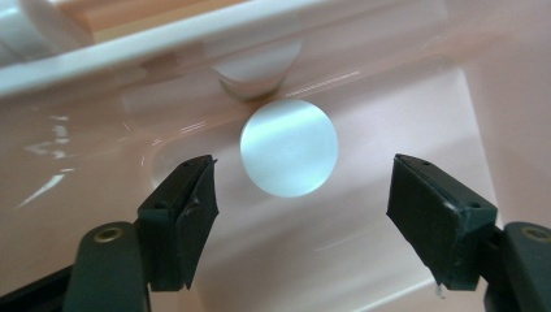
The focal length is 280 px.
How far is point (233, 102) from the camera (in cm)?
15.9
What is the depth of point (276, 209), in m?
0.171
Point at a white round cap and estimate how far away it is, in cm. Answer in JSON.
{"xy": [290, 146], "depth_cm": 11.3}
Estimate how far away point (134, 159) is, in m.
0.157
